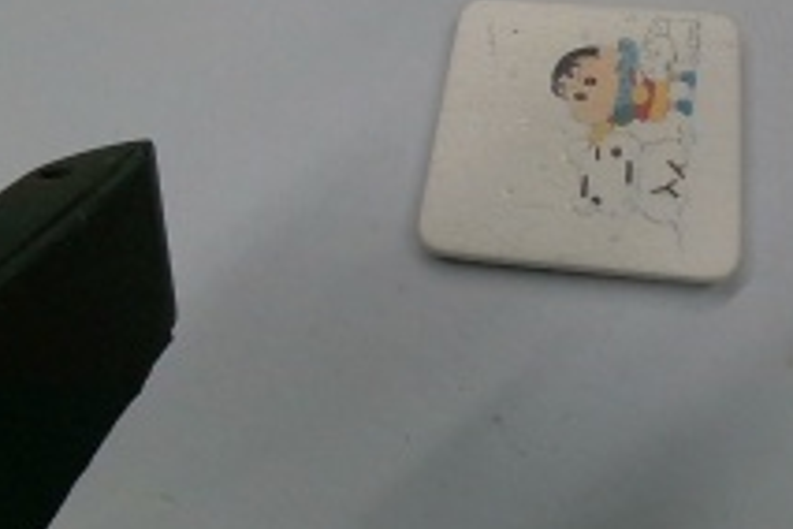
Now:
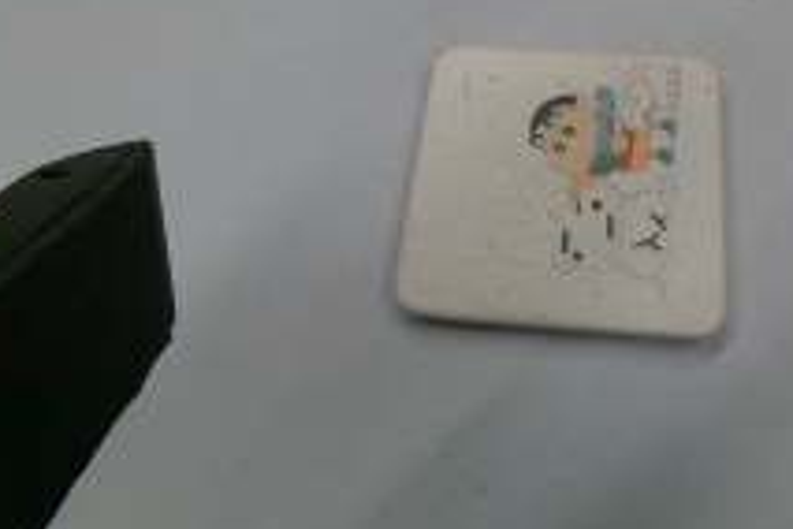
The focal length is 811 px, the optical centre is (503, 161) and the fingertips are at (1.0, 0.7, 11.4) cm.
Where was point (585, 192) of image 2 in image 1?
[605, 139]
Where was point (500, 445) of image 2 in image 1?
[518, 380]
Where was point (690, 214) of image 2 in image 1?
[707, 163]
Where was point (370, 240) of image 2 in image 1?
[394, 182]
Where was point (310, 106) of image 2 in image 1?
[338, 55]
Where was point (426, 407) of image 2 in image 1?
[447, 343]
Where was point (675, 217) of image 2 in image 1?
[693, 166]
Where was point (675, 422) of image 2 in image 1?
[688, 361]
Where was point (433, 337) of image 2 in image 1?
[455, 276]
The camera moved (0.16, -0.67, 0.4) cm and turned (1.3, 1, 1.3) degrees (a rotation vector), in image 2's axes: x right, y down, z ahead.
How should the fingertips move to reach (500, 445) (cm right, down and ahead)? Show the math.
Same point in image 1: (518, 380)
Lens distortion: small
Corrected for the turn = (518, 380) rotated by (-1.3, -1, -1.3) degrees = (509, 400)
Shift in y = 400 - 445 = -45 px
Pixels from centre = 400 - 161 = 239 px
Depth = (focal length * move down - pixels from centre * move ahead) / shift = (811 * (-0.67) - 239 * 0.4) / (-45) = (-543.37 - 95.6) / (-45) = -638.97 / (-45) = 14.2 cm
Right of the camera = (x - centre x) * depth / focal length = (500 - 503) * 14.2 / 811 = -0.1 cm
Down from the camera = (y - centre y) * depth / focal length = (445 - 161) * 14.2 / 811 = 5.0 cm
Offset = (right, down, depth) - fingertips = (-0.1, 5.0, 14.2) - (1.0, 0.7, 11.4) = (-1.1, 4.3, 2.8) cm
Between the fingers? no
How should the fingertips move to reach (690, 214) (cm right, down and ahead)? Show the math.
Same point in image 1: (707, 163)
Lens distortion: small
Corrected for the turn = (707, 163) rotated by (-1.3, -1, -1.3) degrees = (692, 177)
Shift in y = 177 - 214 = -37 px
Pixels from centre = 177 - 161 = 16 px
Depth = (focal length * move down - pixels from centre * move ahead) / shift = (811 * (-0.67) - 16 * 0.4) / (-37) = (-543.37 - 6.4) / (-37) = -549.77 / (-37) = 14.9 cm
Right of the camera = (x - centre x) * depth / focal length = (690 - 503) * 14.9 / 811 = 3.4 cm
Down from the camera = (y - centre y) * depth / focal length = (214 - 161) * 14.9 / 811 = 1.0 cm
Offset = (right, down, depth) - fingertips = (3.4, 1.0, 14.9) - (1.0, 0.7, 11.4) = (2.4, 0.3, 3.5) cm
Between the fingers? no
